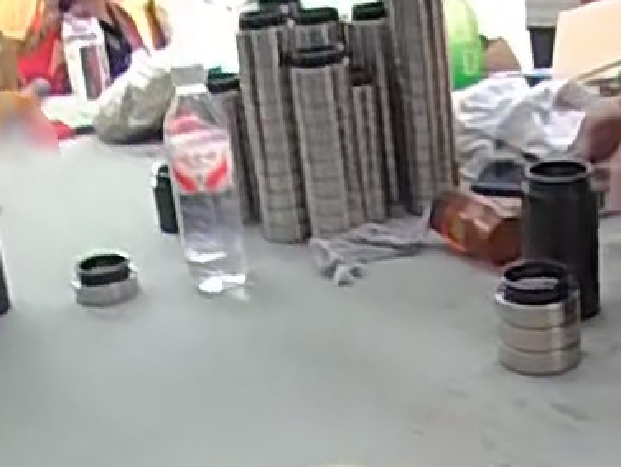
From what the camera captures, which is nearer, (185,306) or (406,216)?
(185,306)

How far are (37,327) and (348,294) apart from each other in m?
0.315

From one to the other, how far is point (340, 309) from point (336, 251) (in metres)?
0.111

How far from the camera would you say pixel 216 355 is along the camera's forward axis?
950 mm

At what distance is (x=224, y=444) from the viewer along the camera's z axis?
0.802 meters

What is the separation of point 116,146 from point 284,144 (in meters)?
0.619

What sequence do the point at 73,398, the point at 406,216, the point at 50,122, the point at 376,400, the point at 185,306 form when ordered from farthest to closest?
the point at 50,122, the point at 406,216, the point at 185,306, the point at 73,398, the point at 376,400

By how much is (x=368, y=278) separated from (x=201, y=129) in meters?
0.222

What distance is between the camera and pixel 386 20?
117.8cm

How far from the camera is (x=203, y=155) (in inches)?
40.85

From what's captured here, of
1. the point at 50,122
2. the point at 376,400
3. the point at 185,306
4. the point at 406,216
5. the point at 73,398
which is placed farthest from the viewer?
the point at 50,122

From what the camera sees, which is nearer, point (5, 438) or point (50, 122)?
point (5, 438)

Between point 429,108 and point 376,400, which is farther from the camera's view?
point 429,108

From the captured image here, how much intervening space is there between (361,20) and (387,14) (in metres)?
0.032

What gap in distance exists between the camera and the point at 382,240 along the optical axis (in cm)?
111.2

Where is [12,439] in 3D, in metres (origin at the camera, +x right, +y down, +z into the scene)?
(-0.239, 0.165, 0.854)

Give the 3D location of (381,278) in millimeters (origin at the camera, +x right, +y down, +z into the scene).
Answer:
(70, 44, 1055)

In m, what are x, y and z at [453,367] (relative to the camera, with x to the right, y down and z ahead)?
(0.116, 0.108, 0.868)

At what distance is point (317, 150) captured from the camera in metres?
1.124

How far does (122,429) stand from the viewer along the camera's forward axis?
87.6 cm

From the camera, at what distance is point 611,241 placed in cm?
106.4

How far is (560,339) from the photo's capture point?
0.845 m

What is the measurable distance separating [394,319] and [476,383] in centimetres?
14.5
